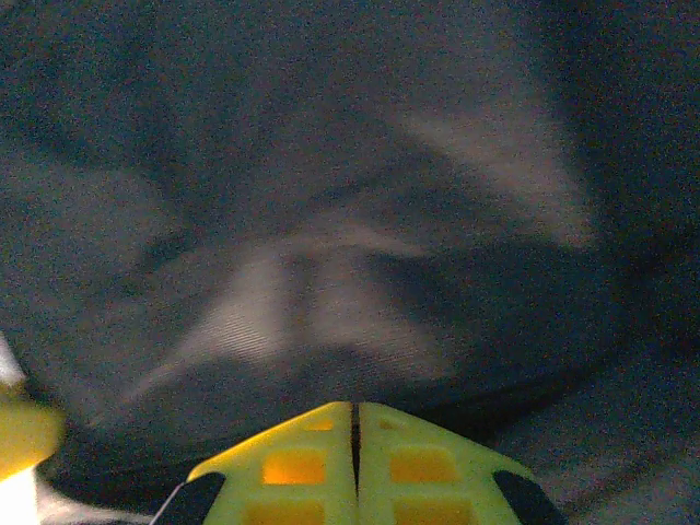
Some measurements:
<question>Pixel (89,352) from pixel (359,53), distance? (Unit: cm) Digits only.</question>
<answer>12.9</answer>
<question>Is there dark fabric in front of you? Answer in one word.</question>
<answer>Yes</answer>
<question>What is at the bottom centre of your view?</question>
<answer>It is your pair of yellow-green gripper fingers.</answer>
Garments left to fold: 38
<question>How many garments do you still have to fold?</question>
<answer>You still have 38 garments to fold.</answer>
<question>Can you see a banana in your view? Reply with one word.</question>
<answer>No</answer>
